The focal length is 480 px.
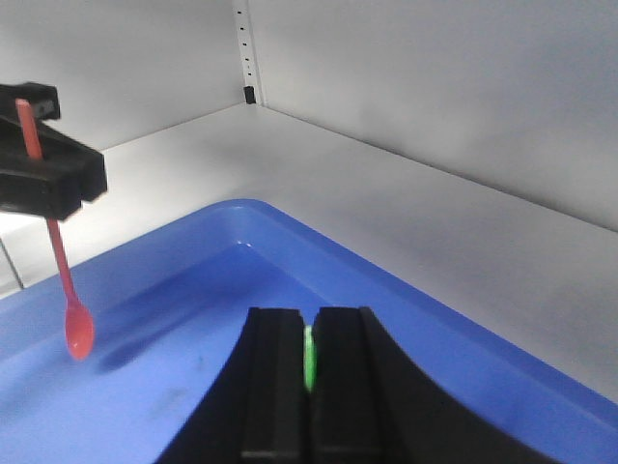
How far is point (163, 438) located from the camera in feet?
0.797

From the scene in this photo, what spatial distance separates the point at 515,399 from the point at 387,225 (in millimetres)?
190

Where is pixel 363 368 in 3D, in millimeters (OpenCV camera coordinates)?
(11, 31, 97)

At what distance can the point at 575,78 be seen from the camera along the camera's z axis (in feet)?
1.137

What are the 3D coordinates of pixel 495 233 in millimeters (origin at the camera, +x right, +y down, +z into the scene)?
(149, 12, 380)

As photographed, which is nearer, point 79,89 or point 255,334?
point 255,334

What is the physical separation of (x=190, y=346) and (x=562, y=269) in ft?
0.847

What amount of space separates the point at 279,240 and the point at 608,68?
0.839ft

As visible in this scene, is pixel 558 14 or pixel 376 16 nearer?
pixel 558 14

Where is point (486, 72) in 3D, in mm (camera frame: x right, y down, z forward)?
(148, -120, 399)

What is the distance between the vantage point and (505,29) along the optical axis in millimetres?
371

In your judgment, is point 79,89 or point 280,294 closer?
point 280,294

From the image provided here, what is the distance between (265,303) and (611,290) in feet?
0.752

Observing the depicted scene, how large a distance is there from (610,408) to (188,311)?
238 millimetres

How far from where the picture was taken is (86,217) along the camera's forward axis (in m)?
0.447

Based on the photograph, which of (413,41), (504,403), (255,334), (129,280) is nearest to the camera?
(255,334)

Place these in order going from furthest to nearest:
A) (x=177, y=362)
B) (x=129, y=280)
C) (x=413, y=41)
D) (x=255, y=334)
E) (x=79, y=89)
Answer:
(x=79, y=89)
(x=413, y=41)
(x=129, y=280)
(x=177, y=362)
(x=255, y=334)

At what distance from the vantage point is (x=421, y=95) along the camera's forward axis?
0.459m

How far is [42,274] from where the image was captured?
37.9 cm

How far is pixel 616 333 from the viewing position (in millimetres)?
285

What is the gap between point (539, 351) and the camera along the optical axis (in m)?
0.276

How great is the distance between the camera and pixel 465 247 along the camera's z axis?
367 millimetres

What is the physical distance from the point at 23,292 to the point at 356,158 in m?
0.336
